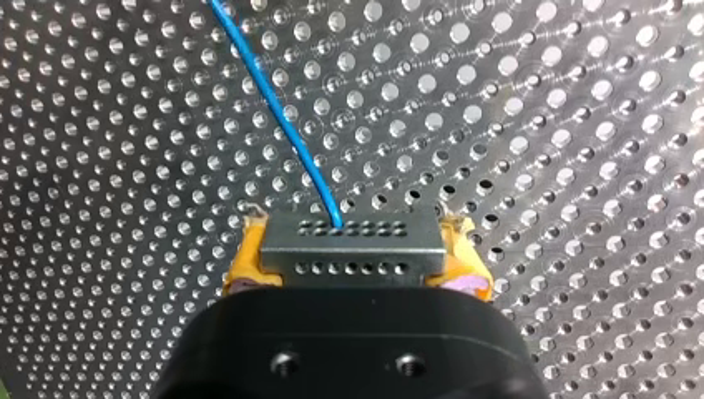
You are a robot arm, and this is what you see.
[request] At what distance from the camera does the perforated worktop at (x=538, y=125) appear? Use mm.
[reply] 250 mm from the camera.
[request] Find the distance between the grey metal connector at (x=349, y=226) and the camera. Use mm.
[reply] I'd say 117 mm.
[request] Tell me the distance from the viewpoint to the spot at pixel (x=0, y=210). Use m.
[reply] Approximately 0.389 m.
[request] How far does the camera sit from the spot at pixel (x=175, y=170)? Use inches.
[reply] Roughly 12.8 in.
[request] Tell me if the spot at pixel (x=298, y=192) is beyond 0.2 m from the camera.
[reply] yes
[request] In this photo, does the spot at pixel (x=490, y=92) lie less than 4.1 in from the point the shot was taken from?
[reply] no
